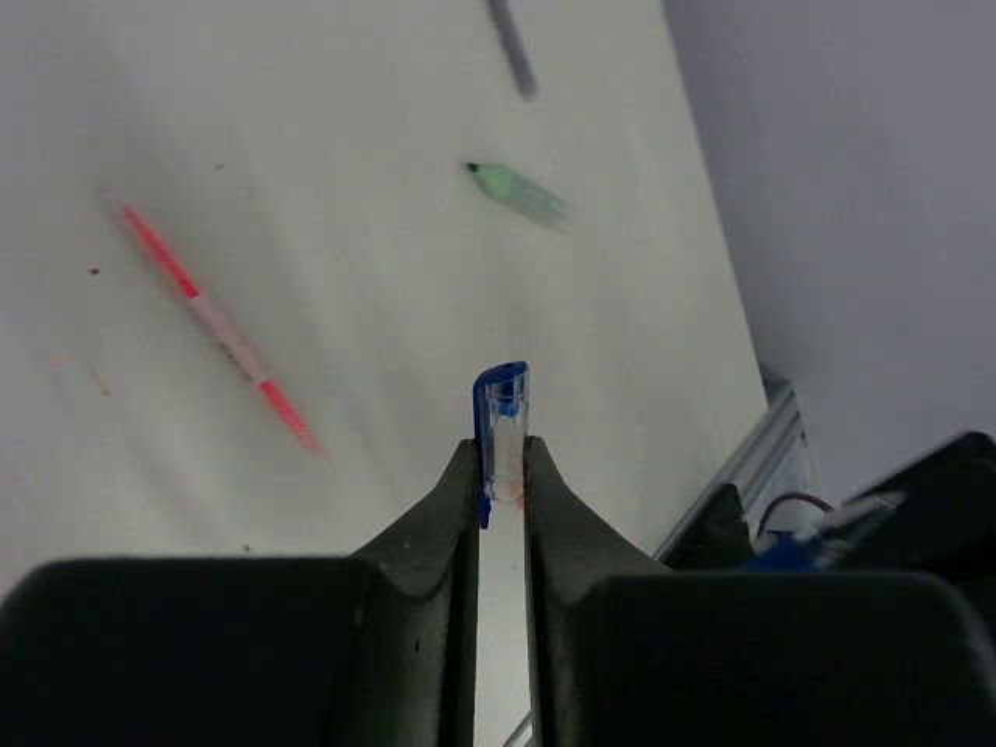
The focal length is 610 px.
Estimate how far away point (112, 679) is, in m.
0.03
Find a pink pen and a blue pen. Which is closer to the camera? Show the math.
Pink pen: pixel (223, 330), depth ≈ 27.8 cm
Blue pen: pixel (503, 385), depth ≈ 13.4 cm
Compare the depths: 13.4 < 27.8
Closer to the camera: blue pen
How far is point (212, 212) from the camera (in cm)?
28.2
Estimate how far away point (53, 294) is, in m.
0.24
